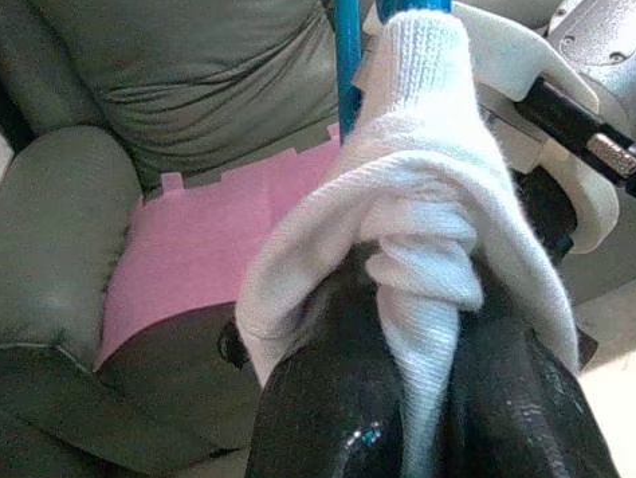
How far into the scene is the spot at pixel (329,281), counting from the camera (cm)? I'd say 7.6cm.
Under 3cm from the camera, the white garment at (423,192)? Nope.
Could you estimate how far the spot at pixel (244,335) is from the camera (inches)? It's 3.3in away.
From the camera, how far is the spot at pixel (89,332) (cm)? The camera is 77.0cm from the spot at pixel (89,332).
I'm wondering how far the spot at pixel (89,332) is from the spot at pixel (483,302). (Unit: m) About 0.783m.
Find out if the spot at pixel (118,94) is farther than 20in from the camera Yep.
